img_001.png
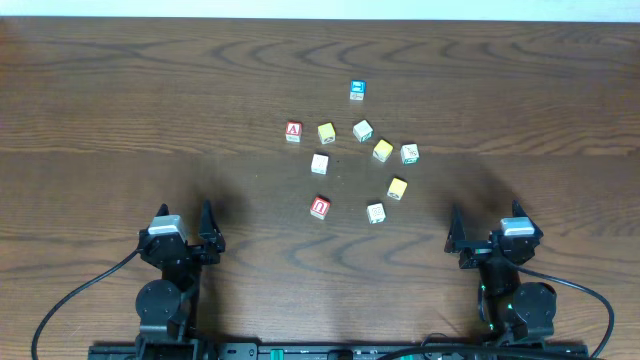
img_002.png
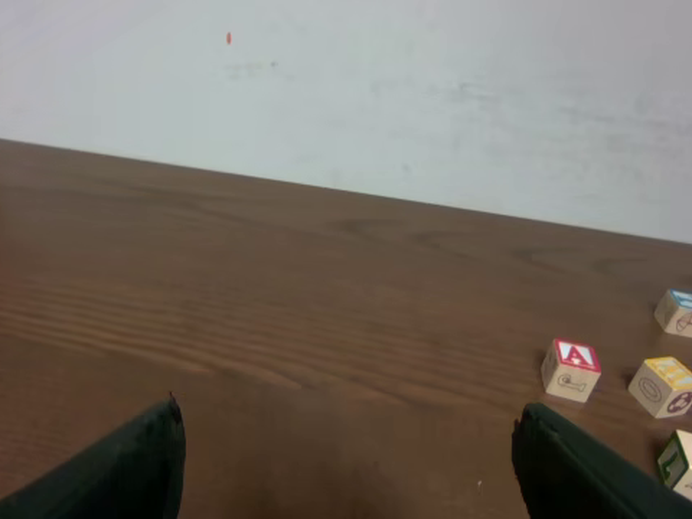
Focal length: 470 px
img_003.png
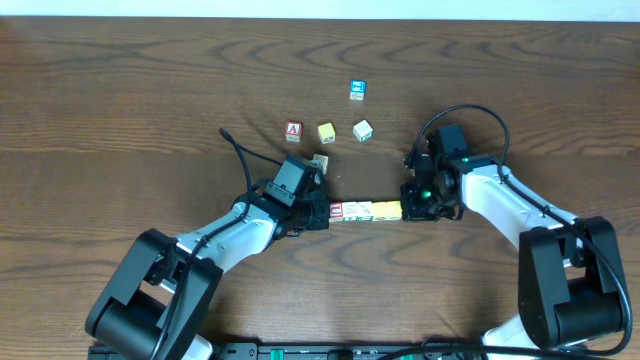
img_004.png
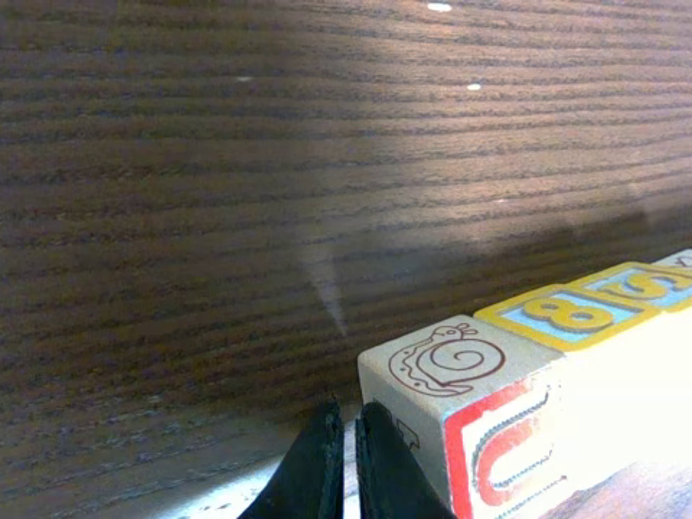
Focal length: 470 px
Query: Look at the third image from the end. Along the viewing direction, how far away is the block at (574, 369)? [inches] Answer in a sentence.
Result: The camera is separated from the block at (574, 369) by 12.7 in.
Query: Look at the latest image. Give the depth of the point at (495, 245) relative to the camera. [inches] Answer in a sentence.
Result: Measured from the camera, the point at (495, 245) is 4.4 in away.
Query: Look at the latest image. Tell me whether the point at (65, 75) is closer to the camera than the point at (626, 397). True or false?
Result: true
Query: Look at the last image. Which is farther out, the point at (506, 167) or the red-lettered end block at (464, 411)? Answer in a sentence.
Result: When the point at (506, 167) and the red-lettered end block at (464, 411) are compared by camera distance, the farther is the point at (506, 167).
